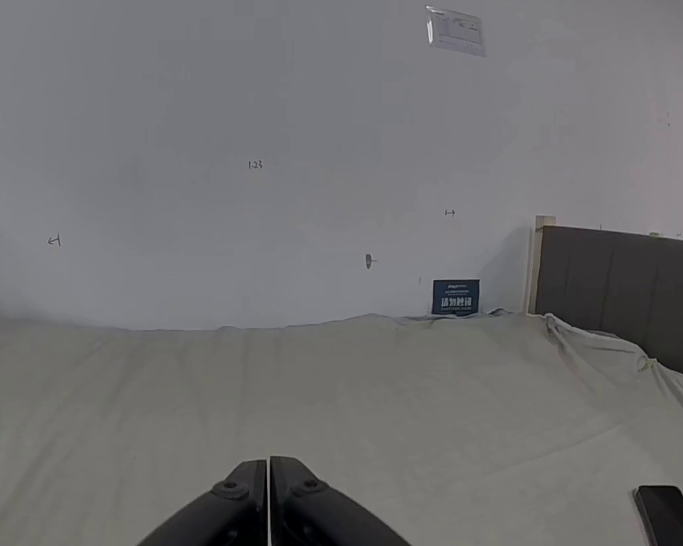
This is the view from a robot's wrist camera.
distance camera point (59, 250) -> 94.4 centimeters
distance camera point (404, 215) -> 116.8 centimeters
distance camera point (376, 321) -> 109.1 centimeters
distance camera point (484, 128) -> 118.9 centimeters
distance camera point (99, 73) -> 89.5 centimeters
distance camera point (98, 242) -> 97.2 centimeters
